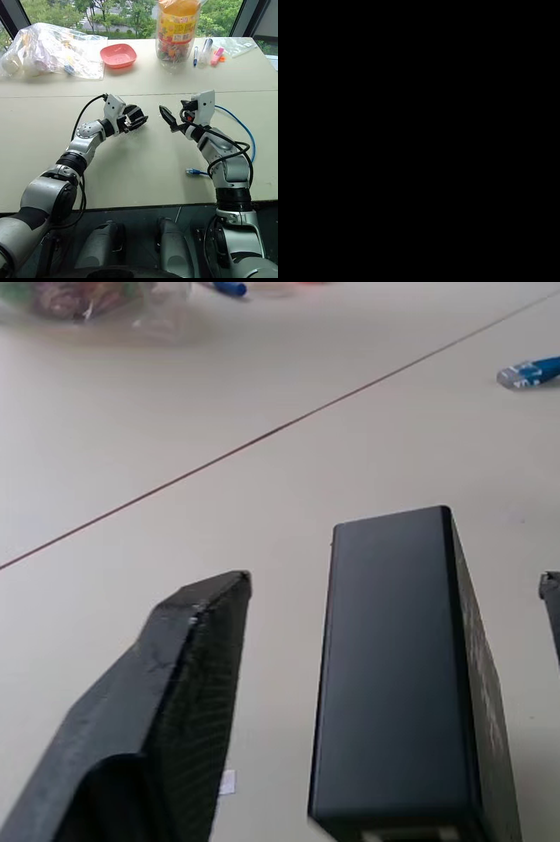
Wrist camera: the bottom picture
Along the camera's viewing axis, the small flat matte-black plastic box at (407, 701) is 3.0 in out.
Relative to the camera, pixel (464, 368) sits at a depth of 12.6 in.
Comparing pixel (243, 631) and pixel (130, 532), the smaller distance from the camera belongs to pixel (243, 631).
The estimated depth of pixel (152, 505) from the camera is 8.8 in.
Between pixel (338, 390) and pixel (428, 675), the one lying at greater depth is pixel (338, 390).
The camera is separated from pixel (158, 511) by 8.7 in.
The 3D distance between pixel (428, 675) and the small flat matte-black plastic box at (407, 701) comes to 0.2 in.
